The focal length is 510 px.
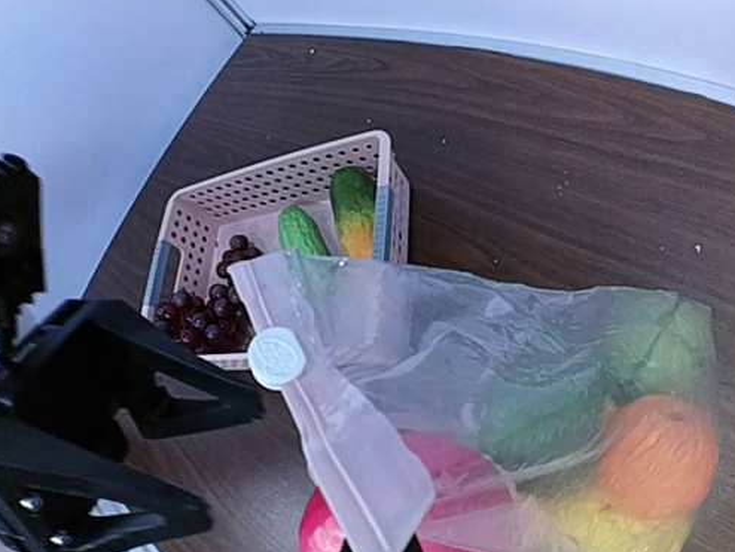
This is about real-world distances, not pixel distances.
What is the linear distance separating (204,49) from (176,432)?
0.825m

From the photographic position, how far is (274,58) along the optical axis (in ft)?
2.433

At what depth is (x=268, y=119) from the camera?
68.1cm

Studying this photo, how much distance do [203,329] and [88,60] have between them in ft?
1.727

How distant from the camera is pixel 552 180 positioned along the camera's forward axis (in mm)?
445

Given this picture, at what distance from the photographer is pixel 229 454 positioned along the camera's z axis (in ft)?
1.649

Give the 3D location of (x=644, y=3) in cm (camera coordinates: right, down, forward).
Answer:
(25.7, -25.3, 37.3)

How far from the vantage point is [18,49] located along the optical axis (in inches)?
22.97

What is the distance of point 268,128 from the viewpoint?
2.211 feet

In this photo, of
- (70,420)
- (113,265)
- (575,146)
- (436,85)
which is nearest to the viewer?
(70,420)

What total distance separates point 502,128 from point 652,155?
0.515 ft

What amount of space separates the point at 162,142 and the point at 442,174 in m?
0.575

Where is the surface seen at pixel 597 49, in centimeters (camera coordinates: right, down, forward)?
(24.6, -24.3, 46.6)

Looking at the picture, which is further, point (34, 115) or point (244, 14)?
point (244, 14)

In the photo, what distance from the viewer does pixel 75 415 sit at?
17.5 cm

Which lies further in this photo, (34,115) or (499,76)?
(34,115)

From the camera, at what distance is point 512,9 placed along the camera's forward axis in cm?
48.8

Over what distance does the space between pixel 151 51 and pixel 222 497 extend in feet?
2.330

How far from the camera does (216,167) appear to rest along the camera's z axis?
0.698m

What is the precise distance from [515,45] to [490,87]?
0.229 feet

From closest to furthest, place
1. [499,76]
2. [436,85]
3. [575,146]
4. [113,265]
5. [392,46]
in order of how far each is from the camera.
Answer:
[575,146] < [499,76] < [436,85] < [392,46] < [113,265]

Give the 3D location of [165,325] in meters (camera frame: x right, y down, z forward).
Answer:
(-0.212, 0.052, 0.502)

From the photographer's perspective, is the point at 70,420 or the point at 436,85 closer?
the point at 70,420
